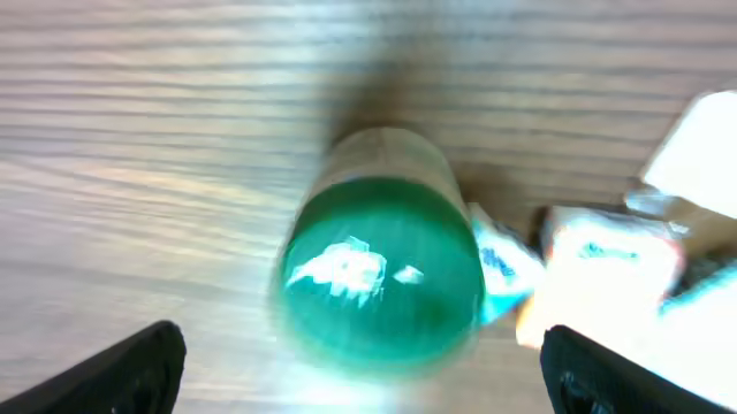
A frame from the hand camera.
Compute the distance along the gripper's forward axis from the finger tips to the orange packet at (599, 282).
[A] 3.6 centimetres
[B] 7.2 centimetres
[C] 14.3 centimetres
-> B
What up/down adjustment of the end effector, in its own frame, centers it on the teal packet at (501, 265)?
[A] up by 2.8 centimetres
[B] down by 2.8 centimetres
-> B
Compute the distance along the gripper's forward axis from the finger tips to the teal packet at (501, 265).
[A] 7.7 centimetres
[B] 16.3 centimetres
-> A
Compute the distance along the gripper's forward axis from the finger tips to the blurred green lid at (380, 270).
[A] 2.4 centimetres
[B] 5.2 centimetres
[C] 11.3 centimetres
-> A
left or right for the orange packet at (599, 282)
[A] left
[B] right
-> B
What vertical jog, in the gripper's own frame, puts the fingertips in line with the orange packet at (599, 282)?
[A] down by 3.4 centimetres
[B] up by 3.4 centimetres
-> A
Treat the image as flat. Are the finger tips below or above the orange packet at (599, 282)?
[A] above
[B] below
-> B
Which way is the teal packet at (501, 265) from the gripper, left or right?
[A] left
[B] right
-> B
